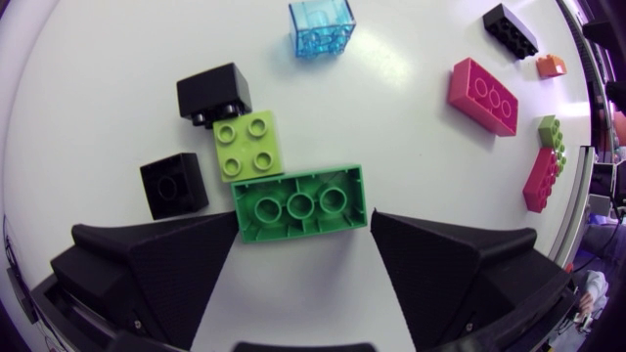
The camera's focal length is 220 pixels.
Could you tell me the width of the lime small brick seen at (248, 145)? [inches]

1.2 inches

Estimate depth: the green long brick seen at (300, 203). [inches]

4.2 inches

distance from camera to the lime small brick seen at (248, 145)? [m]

0.105 meters

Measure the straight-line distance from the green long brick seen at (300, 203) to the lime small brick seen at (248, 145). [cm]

3.8 centimeters

